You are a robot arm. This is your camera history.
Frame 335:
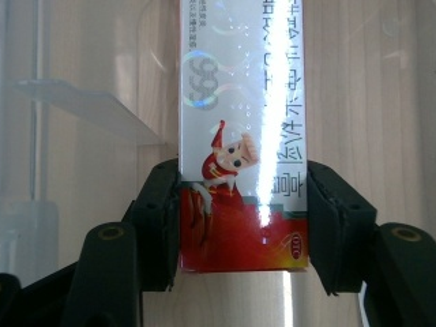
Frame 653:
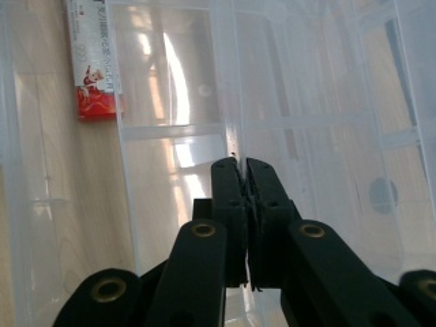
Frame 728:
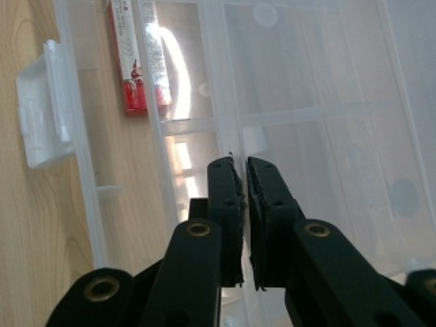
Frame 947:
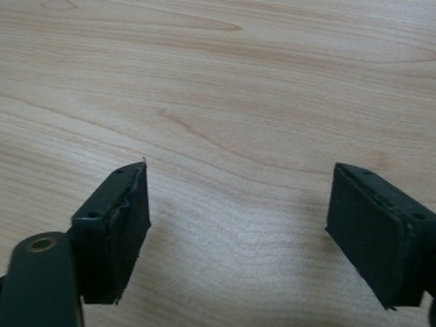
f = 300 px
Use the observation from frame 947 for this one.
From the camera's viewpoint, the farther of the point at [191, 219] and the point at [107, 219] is the point at [191, 219].
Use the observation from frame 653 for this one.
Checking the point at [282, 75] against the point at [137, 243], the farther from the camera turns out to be the point at [282, 75].
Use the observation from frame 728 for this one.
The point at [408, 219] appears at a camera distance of 17.1 cm.
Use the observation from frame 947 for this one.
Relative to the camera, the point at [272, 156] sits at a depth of 12.5 cm.
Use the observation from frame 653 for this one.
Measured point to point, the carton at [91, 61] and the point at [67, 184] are 11.0 cm apart.
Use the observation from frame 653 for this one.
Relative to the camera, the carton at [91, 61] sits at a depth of 25.6 cm.
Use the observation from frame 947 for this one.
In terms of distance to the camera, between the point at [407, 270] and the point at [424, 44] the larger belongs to the point at [424, 44].
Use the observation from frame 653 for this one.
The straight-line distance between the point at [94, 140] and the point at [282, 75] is 19.0 cm.
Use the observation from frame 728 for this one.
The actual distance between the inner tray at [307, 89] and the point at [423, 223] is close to 10.3 cm.
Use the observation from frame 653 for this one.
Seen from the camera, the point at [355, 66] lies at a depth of 32.5 cm.
